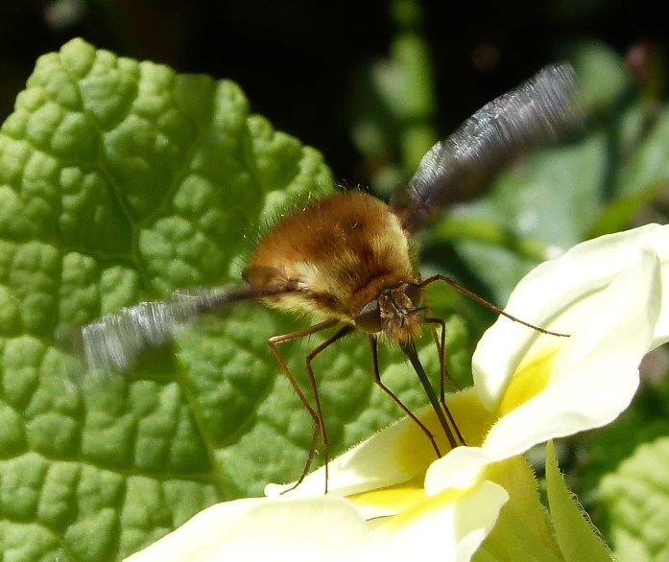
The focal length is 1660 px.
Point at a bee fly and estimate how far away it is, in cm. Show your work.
Location: (360, 256)
Opposite edges: (91, 367), (579, 114)
Apparent size = sqrt((579 - 91)**2 + (367 - 114)**2) = 550 px
Physical size ~ 2.4 cm
Distance from the camera = focal length * physical size / apparent size = 1660 * 2.4 / 550 = 7.2 cm
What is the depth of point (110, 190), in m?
0.079
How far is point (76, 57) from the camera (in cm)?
7.8
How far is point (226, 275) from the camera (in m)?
0.082
